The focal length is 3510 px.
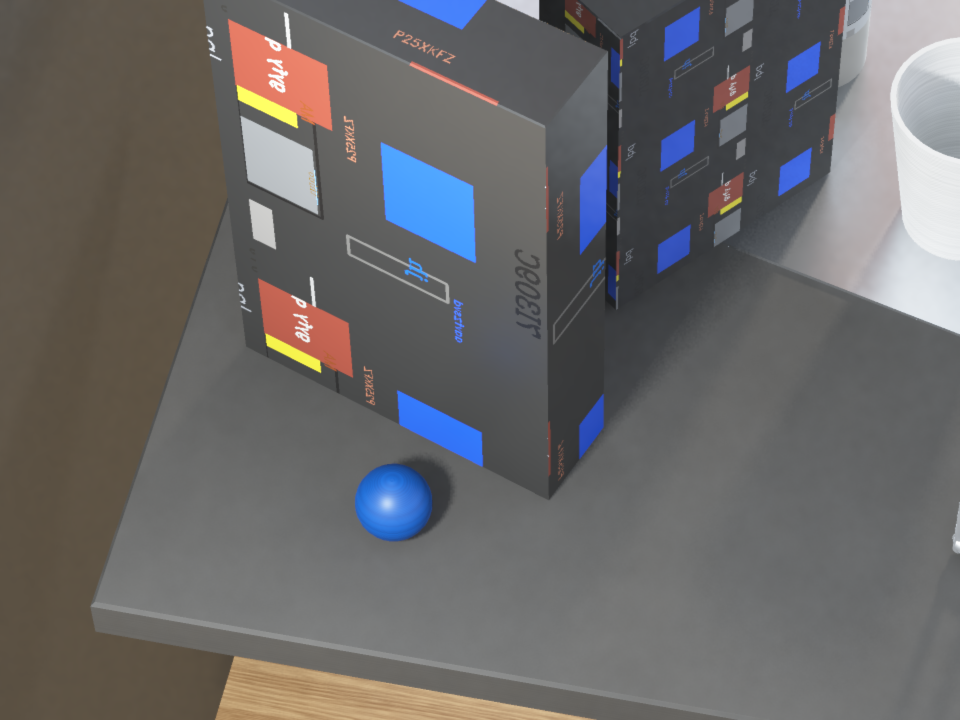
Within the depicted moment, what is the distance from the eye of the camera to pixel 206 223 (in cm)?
239.6

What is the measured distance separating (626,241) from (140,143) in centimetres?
44.4

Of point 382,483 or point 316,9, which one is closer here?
point 316,9

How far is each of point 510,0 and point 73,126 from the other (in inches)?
10.33

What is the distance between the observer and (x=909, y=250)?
1915 millimetres

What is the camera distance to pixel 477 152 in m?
1.63

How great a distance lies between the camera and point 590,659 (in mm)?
1766

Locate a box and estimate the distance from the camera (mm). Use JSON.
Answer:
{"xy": [423, 215], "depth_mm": 1695}

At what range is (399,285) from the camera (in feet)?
5.75

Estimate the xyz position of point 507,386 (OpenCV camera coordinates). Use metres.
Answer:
(0.014, 0.013, 1.765)

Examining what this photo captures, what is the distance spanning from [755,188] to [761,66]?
0.330ft

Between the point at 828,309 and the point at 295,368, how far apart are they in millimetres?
289

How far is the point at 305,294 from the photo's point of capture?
1.81m

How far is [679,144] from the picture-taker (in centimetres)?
182.3

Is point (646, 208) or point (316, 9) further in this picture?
point (646, 208)

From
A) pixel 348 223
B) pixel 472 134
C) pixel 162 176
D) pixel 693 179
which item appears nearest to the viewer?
pixel 472 134

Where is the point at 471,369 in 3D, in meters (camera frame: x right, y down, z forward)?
(-0.004, 0.005, 1.773)

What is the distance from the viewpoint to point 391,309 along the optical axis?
1774 millimetres
